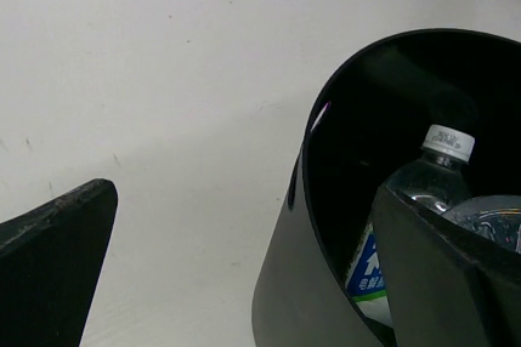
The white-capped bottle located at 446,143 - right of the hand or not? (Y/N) Y.
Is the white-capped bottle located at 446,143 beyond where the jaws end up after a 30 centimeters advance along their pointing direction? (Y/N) N.
